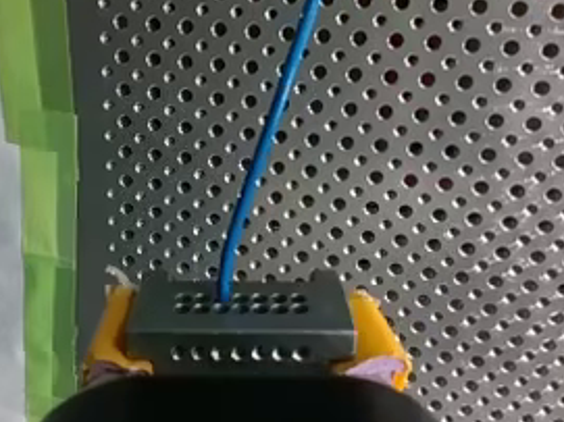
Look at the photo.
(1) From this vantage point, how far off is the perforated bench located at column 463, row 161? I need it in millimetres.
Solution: 377 mm
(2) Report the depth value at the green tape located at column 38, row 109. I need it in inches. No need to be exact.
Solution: 16 in
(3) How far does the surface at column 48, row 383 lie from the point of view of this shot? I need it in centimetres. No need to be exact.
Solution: 48 cm
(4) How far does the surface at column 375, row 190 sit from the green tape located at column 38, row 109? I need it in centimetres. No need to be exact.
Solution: 22 cm
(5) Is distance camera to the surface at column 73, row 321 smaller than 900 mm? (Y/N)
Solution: Y
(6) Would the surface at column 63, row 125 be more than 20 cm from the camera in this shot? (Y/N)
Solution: Y
